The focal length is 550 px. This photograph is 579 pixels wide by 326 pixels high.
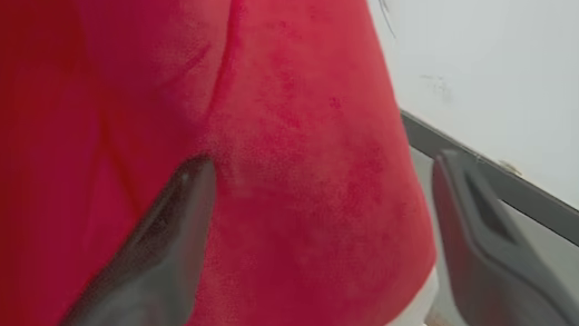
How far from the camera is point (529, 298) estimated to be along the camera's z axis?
71 mm

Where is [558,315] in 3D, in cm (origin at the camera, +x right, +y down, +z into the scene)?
(3.4, 1.9, 6.9)

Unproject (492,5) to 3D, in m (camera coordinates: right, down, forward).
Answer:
(0.196, -0.152, 0.516)

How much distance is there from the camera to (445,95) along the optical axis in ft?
2.045

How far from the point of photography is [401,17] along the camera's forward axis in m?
0.604

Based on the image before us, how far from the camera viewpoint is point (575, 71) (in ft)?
1.615

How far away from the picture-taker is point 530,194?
1.999ft

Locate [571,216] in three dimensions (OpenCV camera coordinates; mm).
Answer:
(306, 58, 585)

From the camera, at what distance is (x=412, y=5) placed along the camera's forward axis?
0.584 m

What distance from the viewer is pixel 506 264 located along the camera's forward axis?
0.076 meters

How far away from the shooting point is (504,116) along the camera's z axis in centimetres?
58.1

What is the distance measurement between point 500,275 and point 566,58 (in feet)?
1.598

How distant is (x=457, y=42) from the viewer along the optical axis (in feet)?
1.869
